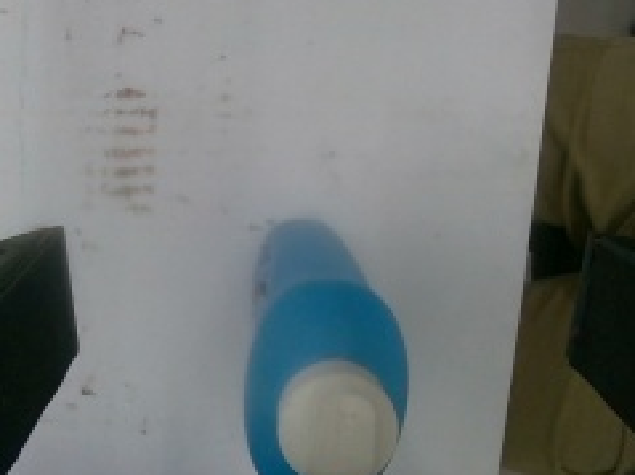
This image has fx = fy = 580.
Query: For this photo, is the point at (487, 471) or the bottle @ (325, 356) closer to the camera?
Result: The bottle @ (325, 356).
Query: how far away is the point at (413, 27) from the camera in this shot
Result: 32.7 centimeters.
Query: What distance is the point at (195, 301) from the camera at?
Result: 33.9 centimeters.
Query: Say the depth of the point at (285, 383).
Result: 16.5 centimeters.
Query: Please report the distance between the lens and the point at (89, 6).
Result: 30.7 centimeters.
